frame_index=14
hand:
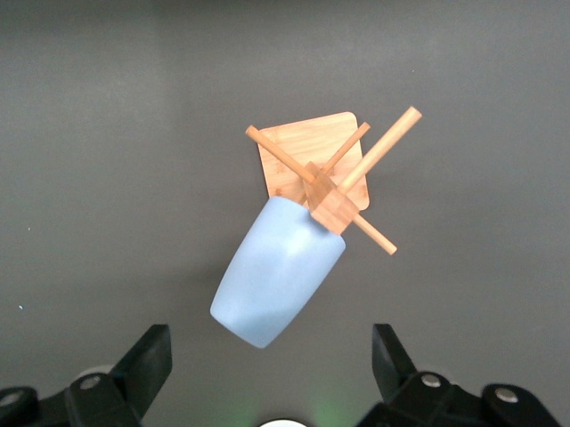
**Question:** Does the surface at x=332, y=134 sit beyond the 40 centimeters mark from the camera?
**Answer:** yes

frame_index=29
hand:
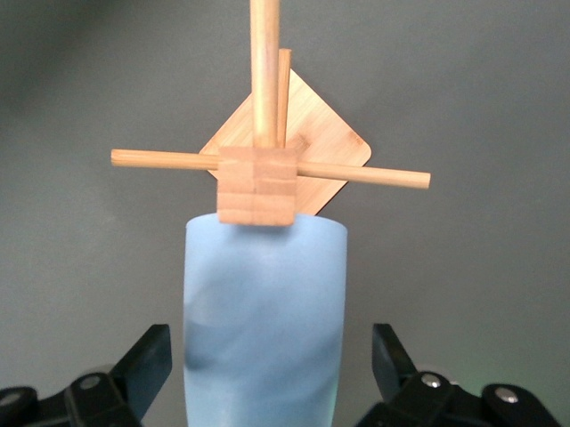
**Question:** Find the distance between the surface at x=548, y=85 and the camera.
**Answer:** ~42.4 centimeters

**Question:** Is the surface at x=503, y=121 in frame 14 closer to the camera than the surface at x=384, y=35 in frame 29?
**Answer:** no

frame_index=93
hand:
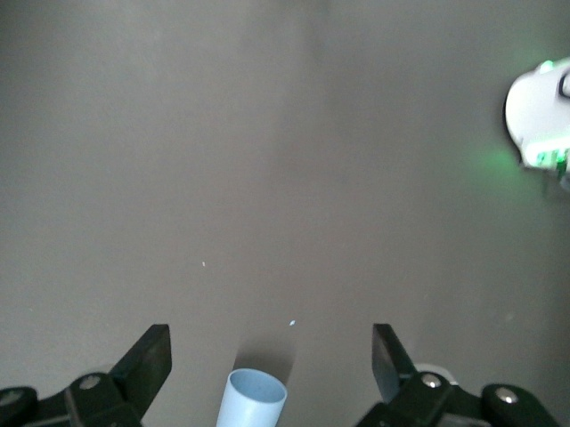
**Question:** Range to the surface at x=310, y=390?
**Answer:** ~50.1 centimeters

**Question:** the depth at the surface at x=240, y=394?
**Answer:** ~40.6 centimeters

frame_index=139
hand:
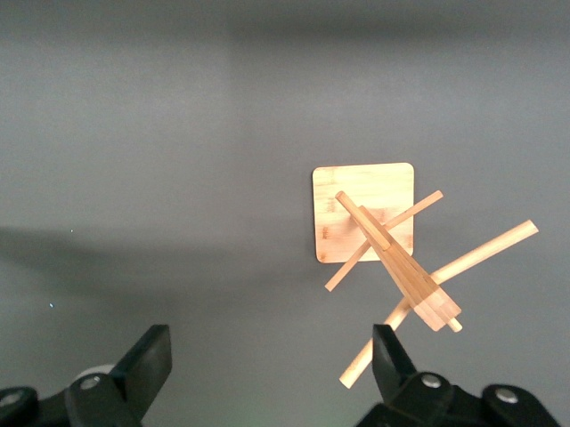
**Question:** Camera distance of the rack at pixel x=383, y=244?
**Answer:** ~34.3 centimeters

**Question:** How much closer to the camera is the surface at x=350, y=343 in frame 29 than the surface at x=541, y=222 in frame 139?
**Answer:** 7.7 centimeters

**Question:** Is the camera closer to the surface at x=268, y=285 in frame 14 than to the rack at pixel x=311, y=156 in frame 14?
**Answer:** yes

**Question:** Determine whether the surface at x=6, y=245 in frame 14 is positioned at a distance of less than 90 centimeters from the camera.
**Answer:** yes

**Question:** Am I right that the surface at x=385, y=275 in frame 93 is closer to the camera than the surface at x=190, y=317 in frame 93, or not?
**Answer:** no

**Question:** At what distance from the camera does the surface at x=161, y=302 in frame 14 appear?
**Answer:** ~62.1 centimeters

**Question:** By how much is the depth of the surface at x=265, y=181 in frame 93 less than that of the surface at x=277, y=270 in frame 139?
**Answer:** 10.8 centimeters

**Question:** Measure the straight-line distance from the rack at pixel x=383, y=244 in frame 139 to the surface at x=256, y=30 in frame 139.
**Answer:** ~39.1 centimeters

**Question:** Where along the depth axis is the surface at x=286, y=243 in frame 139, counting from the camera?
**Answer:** ~58.9 centimeters

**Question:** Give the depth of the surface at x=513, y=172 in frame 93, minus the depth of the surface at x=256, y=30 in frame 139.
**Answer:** 8.1 centimeters

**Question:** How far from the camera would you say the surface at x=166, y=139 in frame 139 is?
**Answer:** ~56.3 centimeters

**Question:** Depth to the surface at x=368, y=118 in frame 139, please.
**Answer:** ~54.5 centimeters

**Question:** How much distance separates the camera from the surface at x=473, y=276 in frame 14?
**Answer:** ~60.5 centimeters

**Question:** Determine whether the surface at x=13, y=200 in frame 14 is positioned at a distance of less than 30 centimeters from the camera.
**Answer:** no

